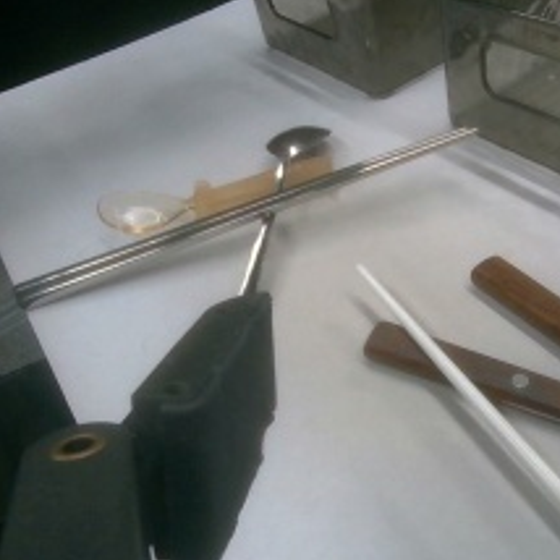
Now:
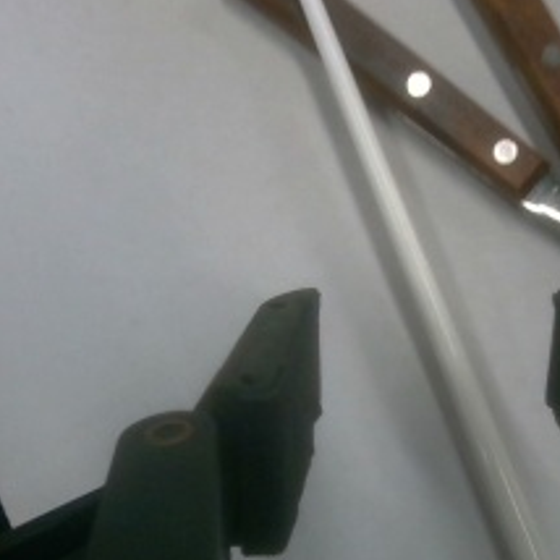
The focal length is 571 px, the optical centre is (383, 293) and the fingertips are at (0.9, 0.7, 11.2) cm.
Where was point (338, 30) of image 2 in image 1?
[456, 362]
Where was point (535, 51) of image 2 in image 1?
out of view
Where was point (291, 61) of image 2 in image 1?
[427, 393]
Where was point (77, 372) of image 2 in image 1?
out of view
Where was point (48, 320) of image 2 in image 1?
out of view
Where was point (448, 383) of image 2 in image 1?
out of view
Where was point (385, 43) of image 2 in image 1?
[489, 362]
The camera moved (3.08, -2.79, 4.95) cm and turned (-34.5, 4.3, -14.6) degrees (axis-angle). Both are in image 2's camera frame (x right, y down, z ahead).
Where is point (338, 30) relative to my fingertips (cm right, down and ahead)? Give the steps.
Match in image 1: (456, 362)
Lens distortion: small
Without the rotation = (456, 362) rotated by (34.5, -4.3, 14.6) degrees = (444, 13)
Disparity in x = 444 - 338 = 106 px
Pixels from centre = 444 - 383 = 61 px
Depth = (focal length * move right - pixels from centre * move ahead) / disparity = (571 * 3.08 - 61 * 4.95) / 106 = (1758.68 - 301.95) / 106 = 1456.73 / 106 = 13.7 cm
Right of the camera = (x - centre x) * depth / focal length = (338 - 383) * 13.7 / 571 = -1.1 cm
Down from the camera = (y - centre y) * depth / focal length = (30 - 293) * 13.7 / 571 = -6.3 cm
Offset = (right, down, depth) - fingertips = (-1.1, -6.3, 13.7) - (0.9, 0.7, 11.2) = (-2.0, -7.0, 2.5) cm
Between the fingers? no
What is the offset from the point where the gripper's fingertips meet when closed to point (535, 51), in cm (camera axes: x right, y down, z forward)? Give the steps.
Match in image 1: out of view, so can't triangulate
Estimated depth: about 14.1 cm
Right of the camera = (x - centre x) * depth / focal length = (535 - 383) * 14.1 / 571 = 3.8 cm
Down from the camera = (y - centre y) * depth / focal length = (51 - 293) * 14.1 / 571 = -6.0 cm
Offset = (right, down, depth) - fingertips = (3.8, -6.0, 14.1) - (0.9, 0.7, 11.2) = (2.9, -6.7, 2.9) cm
Between the fingers? no
